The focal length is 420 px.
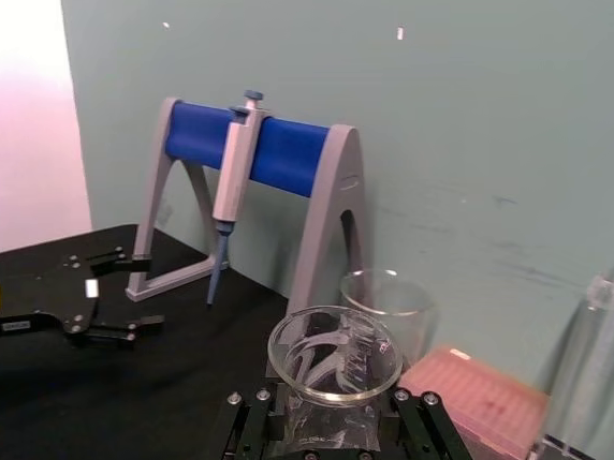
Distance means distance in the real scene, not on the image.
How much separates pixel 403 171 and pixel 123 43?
61.5cm

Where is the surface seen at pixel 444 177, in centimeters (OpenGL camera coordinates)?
(14.0, 5.3, -42.7)

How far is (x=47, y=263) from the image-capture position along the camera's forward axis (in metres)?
0.68

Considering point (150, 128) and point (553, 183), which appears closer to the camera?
point (553, 183)

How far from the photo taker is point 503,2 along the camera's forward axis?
35.4 cm

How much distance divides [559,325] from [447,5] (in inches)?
12.34

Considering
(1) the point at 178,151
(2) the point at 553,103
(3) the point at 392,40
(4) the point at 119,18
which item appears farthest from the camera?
(4) the point at 119,18

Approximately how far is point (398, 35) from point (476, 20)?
0.257ft

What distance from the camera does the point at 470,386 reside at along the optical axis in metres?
0.40

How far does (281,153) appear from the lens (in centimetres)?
43.2

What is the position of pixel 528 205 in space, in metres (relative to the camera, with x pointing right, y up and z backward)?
(0.201, 0.022, -0.380)

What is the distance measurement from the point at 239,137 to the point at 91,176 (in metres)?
0.75

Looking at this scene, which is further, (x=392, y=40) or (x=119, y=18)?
(x=119, y=18)

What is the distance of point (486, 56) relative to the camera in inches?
14.69

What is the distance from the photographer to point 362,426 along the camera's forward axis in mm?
141

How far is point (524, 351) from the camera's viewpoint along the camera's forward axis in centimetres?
41.3

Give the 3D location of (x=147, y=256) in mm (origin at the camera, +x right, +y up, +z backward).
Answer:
(-160, -27, -425)

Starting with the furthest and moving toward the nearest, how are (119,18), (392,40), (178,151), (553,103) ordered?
(119,18) → (178,151) → (392,40) → (553,103)

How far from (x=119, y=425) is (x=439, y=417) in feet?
1.18

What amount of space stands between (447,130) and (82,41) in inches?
32.68

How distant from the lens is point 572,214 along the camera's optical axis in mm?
358

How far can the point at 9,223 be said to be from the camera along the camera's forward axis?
0.96m
